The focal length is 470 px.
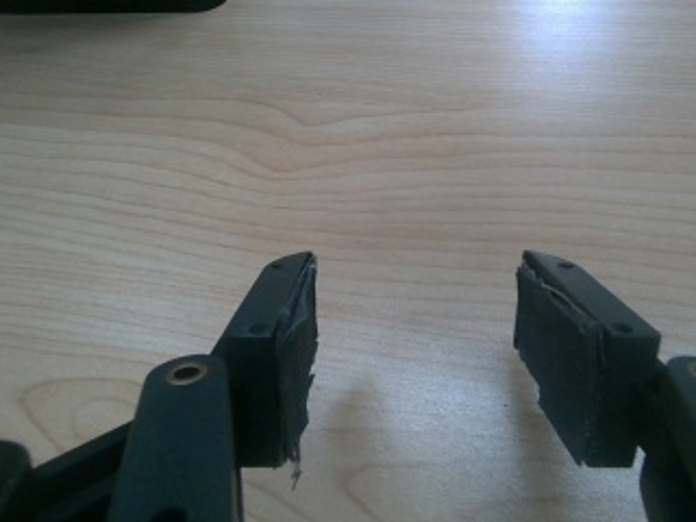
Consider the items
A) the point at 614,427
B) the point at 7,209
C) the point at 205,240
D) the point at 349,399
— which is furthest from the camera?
the point at 7,209

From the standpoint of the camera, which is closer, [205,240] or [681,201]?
[681,201]

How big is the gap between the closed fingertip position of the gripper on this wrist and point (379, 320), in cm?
2.3

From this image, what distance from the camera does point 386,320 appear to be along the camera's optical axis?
5.18 inches

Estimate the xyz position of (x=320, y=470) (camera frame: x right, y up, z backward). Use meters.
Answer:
(-0.006, -0.050, -0.112)

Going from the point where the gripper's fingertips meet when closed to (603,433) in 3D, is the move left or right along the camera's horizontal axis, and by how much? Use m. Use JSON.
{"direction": "right", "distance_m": 0.023}

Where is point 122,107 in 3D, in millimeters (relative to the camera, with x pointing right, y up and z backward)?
(-100, 69, -217)

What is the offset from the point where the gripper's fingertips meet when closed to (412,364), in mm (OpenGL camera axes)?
(1, -19, -11)

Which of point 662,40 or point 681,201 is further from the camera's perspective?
point 662,40

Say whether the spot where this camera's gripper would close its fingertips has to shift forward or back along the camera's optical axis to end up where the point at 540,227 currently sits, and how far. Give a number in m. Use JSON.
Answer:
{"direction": "forward", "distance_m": 0.027}

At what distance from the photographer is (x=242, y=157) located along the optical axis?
0.182m

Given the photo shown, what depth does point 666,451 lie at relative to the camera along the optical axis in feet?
0.203

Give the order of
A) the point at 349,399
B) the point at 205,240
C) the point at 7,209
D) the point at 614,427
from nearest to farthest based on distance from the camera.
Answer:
1. the point at 614,427
2. the point at 349,399
3. the point at 205,240
4. the point at 7,209

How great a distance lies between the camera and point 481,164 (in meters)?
0.157

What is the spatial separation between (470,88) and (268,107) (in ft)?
0.269

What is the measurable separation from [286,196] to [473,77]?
88 millimetres

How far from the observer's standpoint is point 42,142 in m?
0.214

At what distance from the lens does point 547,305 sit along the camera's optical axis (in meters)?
0.084

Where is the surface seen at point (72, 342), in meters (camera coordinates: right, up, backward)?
(-0.084, -0.025, -0.149)

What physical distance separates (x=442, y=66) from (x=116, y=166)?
13.8cm

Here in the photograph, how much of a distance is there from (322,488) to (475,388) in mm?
44

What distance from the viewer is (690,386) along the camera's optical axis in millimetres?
59

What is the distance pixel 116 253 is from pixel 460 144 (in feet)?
0.410

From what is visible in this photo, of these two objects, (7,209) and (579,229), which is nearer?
(579,229)

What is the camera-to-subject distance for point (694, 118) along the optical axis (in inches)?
5.91

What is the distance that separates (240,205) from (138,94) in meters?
0.097

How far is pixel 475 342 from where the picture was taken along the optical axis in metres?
0.123
